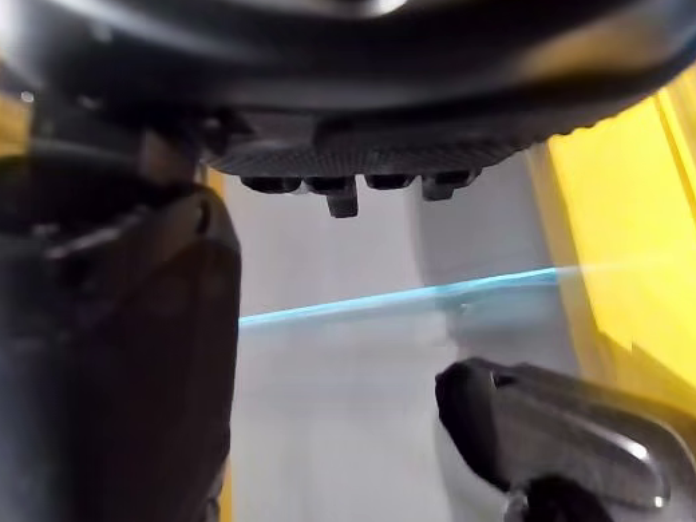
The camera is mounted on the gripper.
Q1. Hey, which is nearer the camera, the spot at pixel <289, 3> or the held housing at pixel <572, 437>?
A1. the spot at pixel <289, 3>

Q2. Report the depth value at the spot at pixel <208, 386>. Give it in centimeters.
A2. 5.9 centimeters

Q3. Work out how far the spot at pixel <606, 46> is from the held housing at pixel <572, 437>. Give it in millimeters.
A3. 63 millimeters

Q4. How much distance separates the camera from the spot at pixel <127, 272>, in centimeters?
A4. 4.3 centimeters

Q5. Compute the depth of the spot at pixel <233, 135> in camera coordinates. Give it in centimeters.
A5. 6.1 centimeters

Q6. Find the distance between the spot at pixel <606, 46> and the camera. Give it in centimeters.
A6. 5.1 centimeters

